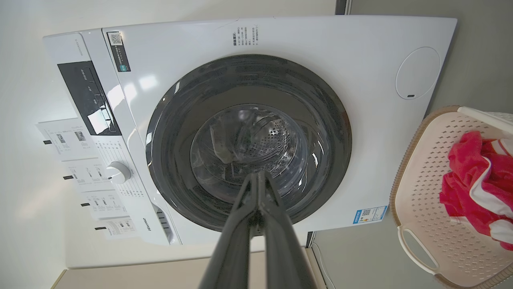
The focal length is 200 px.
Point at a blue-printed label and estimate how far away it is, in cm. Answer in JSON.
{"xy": [367, 215], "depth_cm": 64.7}
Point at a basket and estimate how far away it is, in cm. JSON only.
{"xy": [473, 247], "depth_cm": 36.2}
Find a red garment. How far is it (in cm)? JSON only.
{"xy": [465, 165], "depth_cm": 33.0}
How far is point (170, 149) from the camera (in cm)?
44.5
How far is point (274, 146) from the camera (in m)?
0.53
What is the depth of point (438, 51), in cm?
39.1
